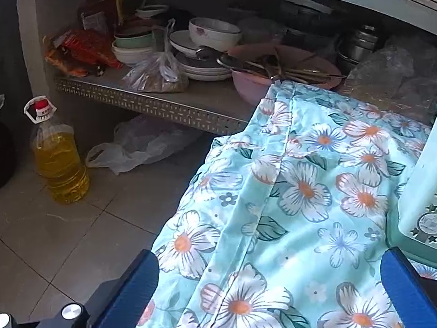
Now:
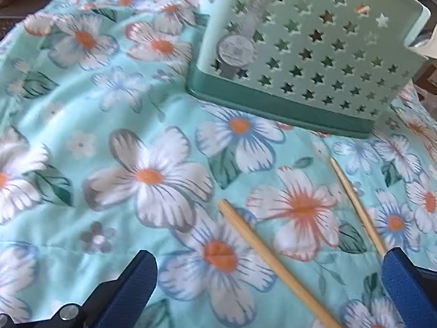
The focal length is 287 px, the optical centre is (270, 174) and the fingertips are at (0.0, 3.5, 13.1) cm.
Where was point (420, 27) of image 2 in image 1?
out of view
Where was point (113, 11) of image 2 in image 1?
[323, 159]
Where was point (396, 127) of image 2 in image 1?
out of view
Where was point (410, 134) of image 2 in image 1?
out of view
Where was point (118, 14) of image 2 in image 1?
[327, 162]
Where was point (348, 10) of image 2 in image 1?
out of view
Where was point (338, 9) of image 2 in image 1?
out of view
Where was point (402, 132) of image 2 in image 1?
out of view
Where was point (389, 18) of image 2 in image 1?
out of view
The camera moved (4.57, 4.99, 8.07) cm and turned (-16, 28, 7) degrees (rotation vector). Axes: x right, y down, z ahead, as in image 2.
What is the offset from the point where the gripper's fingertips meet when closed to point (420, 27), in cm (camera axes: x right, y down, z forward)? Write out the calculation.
In image 1: out of view, so can't triangulate
Depth by eye ≈ 17.3 cm
Right of the camera ≈ 11.2 cm
Down from the camera ≈ -11.0 cm
Offset = (right, down, depth) - fingertips = (11.2, -11.0, 17.3) - (0.0, 3.5, 13.1) = (11.2, -14.5, 4.2) cm
Would closing now pinch that exact spot? no
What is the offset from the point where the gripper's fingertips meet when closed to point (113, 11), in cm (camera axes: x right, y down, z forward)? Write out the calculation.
In image 1: (323, 159)
Lens distortion: too large to triangulate
Depth by eye ≈ 20.1 cm
Right of the camera ≈ -14.4 cm
Down from the camera ≈ -14.8 cm
Offset = (right, down, depth) - fingertips = (-14.4, -14.8, 20.1) - (0.0, 3.5, 13.1) = (-14.4, -18.3, 7.0) cm
Would closing now pinch that exact spot? no
